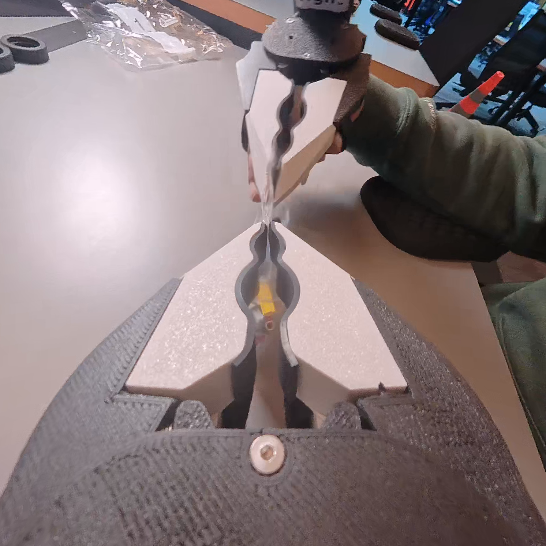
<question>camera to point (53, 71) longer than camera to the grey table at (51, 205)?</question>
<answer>Yes</answer>
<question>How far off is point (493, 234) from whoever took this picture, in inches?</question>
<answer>13.5</answer>
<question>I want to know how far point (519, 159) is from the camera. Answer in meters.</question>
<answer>0.304</answer>
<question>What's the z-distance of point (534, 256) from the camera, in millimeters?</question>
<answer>352</answer>
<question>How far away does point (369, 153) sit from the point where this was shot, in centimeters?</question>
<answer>31.5</answer>
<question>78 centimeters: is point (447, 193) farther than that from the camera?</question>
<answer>No</answer>
